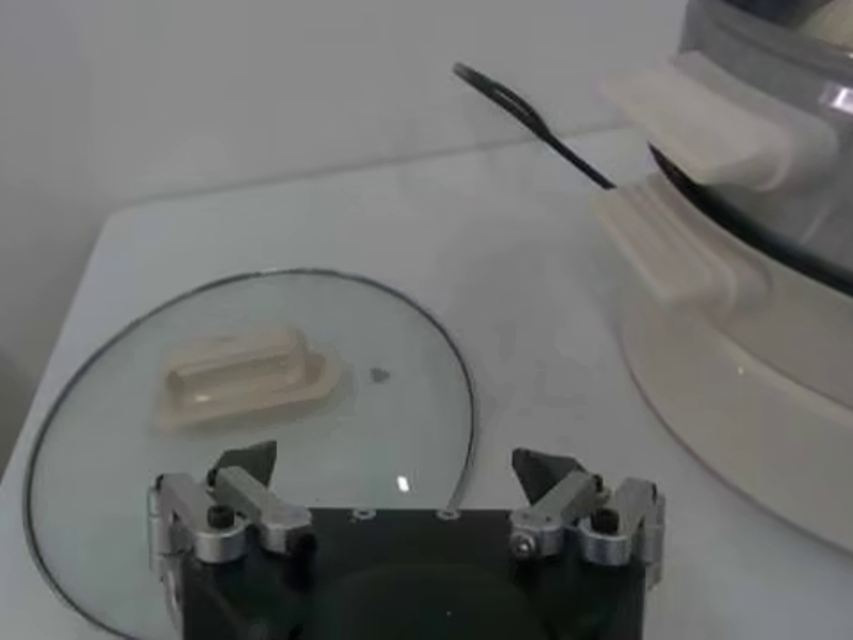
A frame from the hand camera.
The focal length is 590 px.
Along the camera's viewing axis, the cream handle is 33.7 cm out.
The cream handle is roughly 4.5 cm across.
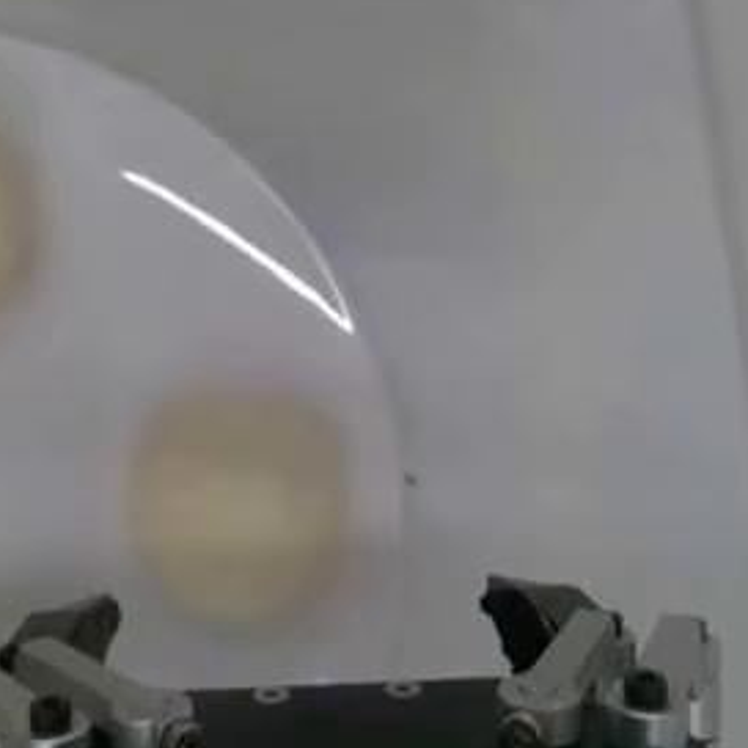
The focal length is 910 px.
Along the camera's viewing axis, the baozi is 34.6 cm out.
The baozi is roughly 8.8 cm across.
